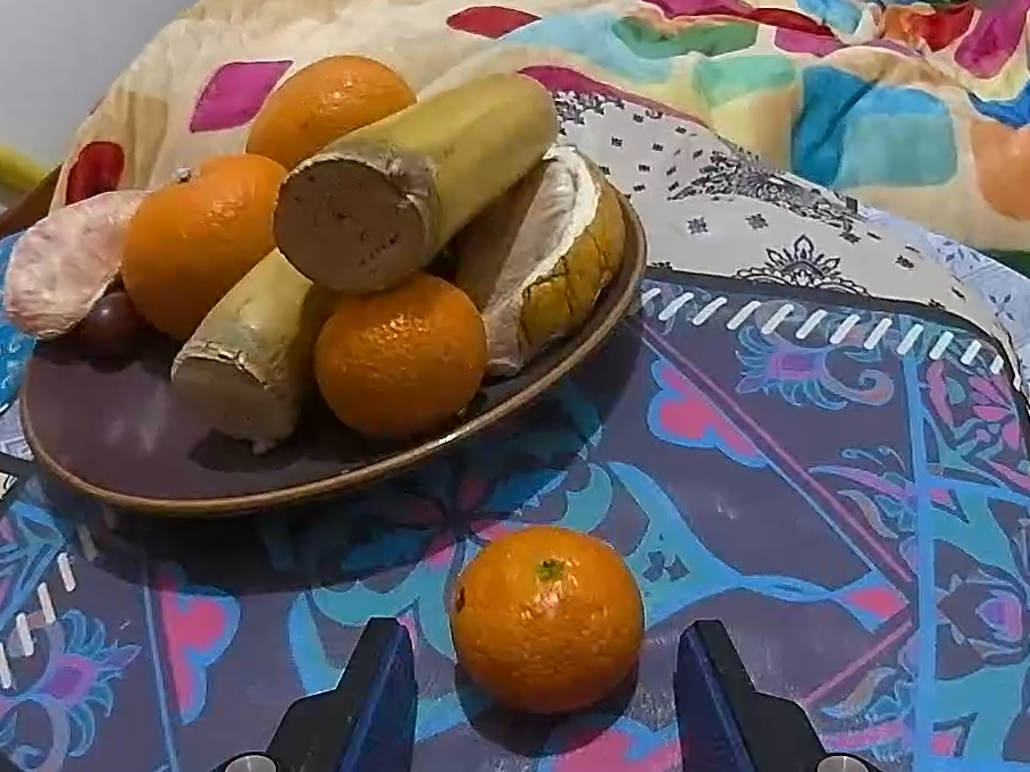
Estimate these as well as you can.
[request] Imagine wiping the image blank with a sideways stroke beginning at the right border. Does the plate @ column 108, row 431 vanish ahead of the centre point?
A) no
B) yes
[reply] A
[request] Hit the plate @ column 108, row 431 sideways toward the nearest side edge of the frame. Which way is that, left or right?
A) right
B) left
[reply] B
